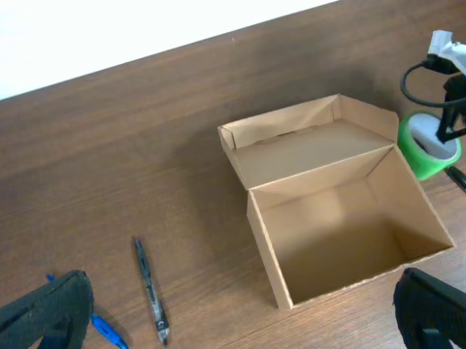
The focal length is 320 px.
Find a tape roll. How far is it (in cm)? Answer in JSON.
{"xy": [429, 154], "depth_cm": 43.4}
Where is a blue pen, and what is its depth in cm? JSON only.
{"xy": [102, 326], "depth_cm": 38.5}
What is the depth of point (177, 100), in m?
0.53
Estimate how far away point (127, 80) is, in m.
0.54
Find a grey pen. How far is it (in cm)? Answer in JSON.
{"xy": [162, 325], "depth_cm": 38.6}
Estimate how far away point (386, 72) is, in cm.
55.3
